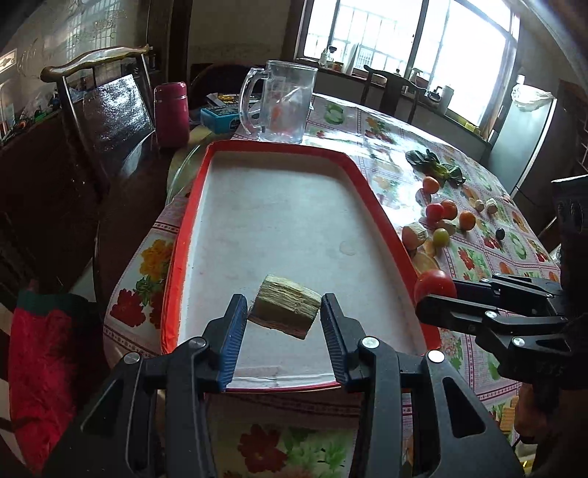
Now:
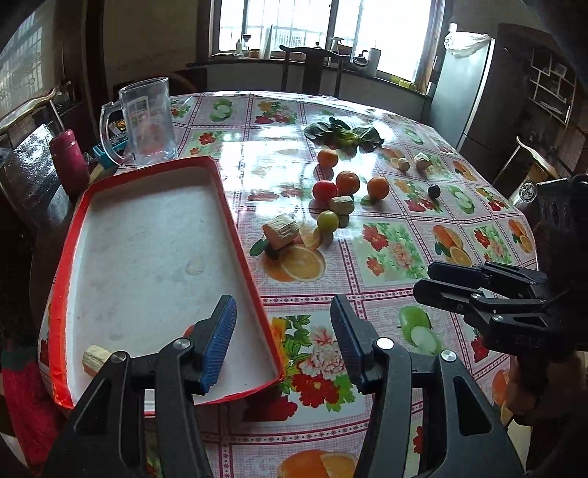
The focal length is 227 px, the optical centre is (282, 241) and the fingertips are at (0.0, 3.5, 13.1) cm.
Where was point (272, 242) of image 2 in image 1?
[408, 243]
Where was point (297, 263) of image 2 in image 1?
[422, 265]
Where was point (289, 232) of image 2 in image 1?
[423, 238]
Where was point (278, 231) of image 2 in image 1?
[417, 235]
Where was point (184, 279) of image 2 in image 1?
[338, 257]
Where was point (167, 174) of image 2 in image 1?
[300, 157]
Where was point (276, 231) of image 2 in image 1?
[416, 234]
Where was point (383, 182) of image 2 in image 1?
[472, 216]
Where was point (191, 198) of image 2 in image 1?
[329, 185]
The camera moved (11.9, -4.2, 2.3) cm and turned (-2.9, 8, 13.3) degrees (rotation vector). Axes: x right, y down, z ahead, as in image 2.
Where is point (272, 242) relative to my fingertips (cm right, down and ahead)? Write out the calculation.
Match in image 1: (408, 243)
Lens distortion: too large to triangulate
Depth ~ 23.1 cm
Right of the camera = (x - centre x) * depth / focal length = (272 - 282) * 23.1 / 227 = -1.0 cm
Down from the camera = (y - centre y) * depth / focal length = (242 - 241) * 23.1 / 227 = 0.1 cm
Offset = (right, down, depth) - fingertips = (-1.0, 0.1, 23.1) - (0.0, 3.5, 13.1) = (-1.0, -3.4, 10.0) cm
Between the fingers? no
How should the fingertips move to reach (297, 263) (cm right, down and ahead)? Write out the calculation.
Match in image 1: (422, 265)
Lens distortion: too large to triangulate
Depth ~ 23.1 cm
Right of the camera = (x - centre x) * depth / focal length = (297 - 282) * 23.1 / 227 = 1.5 cm
Down from the camera = (y - centre y) * depth / focal length = (263 - 241) * 23.1 / 227 = 2.2 cm
Offset = (right, down, depth) - fingertips = (1.5, 2.2, 23.1) - (0.0, 3.5, 13.1) = (1.5, -1.3, 10.0) cm
Between the fingers? no
